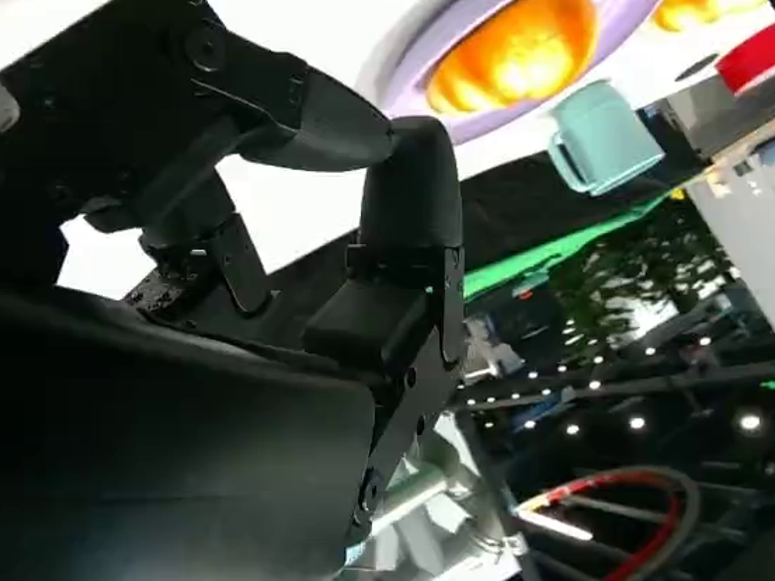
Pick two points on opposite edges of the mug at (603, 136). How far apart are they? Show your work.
Physical size ≈ 9.2 cm
Edge pixels: (557, 167), (635, 115)
Size in the image = √((635 − 557)² + (167 − 115)²) = 94 px
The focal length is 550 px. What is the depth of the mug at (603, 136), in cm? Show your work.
Depth = focal length × physical size / size in the image = 550 × 9.2 / 94 = 53.8 cm
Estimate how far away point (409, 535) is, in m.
1.664
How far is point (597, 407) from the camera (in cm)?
528.5
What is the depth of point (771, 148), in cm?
208.0
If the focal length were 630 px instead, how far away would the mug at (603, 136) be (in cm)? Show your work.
Depth = focal length × physical size / size in the image = 630 × 9.2 / 94 = 61.7 cm
